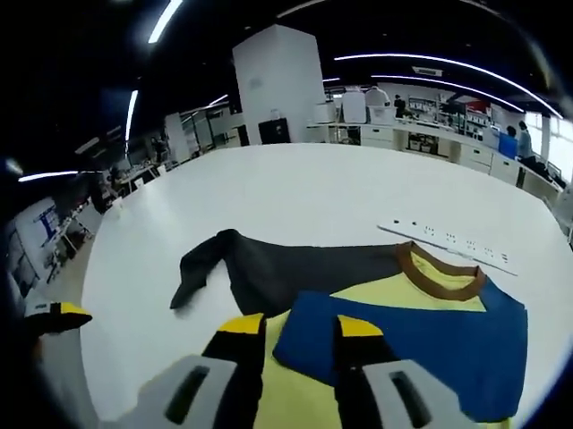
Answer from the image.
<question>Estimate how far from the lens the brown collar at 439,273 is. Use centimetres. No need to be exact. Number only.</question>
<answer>18</answer>
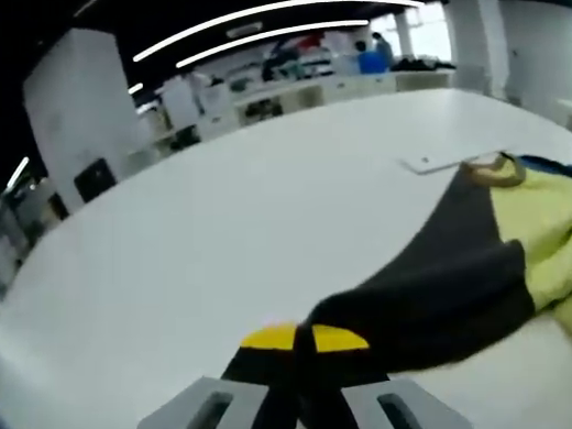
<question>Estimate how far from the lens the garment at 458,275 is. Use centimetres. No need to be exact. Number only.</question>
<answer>13</answer>
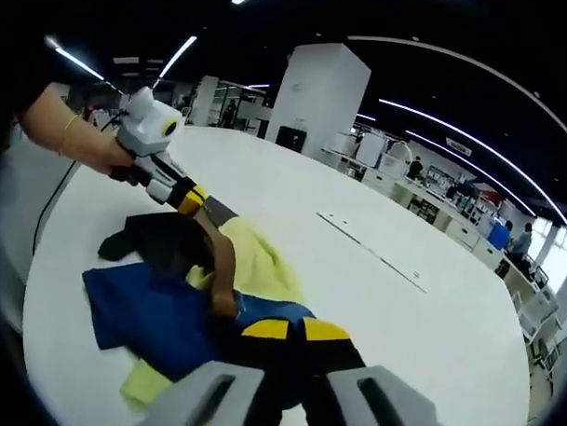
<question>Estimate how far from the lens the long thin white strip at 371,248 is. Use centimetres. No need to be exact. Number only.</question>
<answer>35</answer>
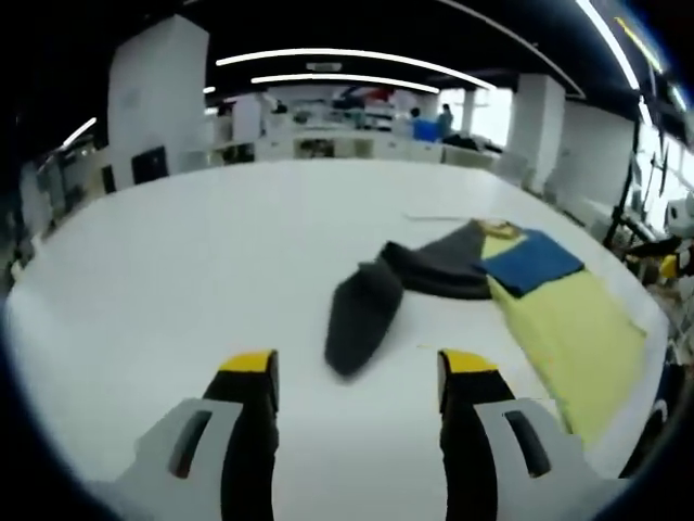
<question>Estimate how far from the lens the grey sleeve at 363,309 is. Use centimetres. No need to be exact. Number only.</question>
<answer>21</answer>
